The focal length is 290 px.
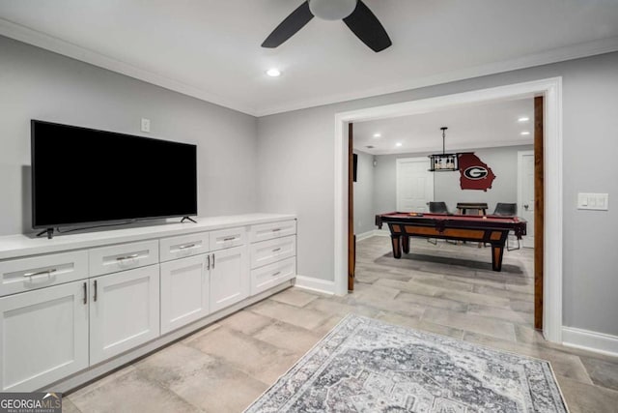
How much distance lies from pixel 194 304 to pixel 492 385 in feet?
7.40

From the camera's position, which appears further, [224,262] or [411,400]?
[224,262]

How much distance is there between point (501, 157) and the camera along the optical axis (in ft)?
22.7

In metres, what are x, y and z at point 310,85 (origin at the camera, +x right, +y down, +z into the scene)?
(0.02, -1.29, 3.06)

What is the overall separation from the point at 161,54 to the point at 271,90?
117cm

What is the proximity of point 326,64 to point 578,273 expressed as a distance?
8.85ft

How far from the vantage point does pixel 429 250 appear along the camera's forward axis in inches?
237

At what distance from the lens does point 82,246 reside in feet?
5.82

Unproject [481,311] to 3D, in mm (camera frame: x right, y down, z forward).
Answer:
(1797, 1098, 2988)

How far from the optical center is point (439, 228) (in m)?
4.82

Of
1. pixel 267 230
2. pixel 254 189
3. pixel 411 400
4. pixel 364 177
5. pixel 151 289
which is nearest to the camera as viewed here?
pixel 411 400

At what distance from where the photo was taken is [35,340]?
5.24 feet

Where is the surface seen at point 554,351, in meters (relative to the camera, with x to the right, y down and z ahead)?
(1.90, 1.12, 2.22)

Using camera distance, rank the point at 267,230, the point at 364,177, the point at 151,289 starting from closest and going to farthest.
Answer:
the point at 151,289
the point at 267,230
the point at 364,177

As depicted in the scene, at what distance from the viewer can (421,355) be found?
2.16m

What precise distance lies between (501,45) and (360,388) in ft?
8.84

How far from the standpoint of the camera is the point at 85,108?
2.31 m

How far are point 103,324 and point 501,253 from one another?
5027 mm

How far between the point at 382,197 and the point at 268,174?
5301 mm

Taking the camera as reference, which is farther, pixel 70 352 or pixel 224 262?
pixel 224 262

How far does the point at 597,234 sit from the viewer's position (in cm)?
224

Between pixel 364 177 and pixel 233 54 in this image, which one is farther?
pixel 364 177

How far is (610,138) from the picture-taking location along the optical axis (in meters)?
2.17
